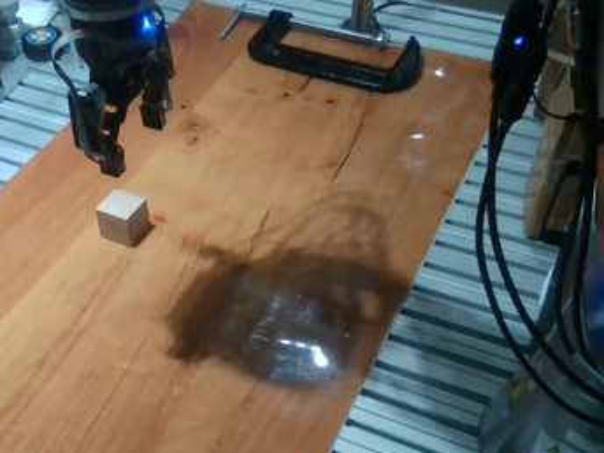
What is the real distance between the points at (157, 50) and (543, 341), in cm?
46.5
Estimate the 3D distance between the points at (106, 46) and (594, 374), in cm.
50.6
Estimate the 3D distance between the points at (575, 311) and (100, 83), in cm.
47.1
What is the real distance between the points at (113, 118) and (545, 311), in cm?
43.9
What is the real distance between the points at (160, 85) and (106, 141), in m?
0.099
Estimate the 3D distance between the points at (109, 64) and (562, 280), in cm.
45.1
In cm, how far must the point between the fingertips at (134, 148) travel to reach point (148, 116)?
4.5
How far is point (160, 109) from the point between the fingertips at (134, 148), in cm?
5.0
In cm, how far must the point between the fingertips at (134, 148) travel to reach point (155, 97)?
5.7
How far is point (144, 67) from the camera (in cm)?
77.9
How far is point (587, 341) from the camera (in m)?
0.676
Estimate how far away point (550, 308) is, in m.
0.717
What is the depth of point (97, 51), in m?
0.725
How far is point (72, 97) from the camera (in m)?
0.738
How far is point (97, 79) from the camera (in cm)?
74.9
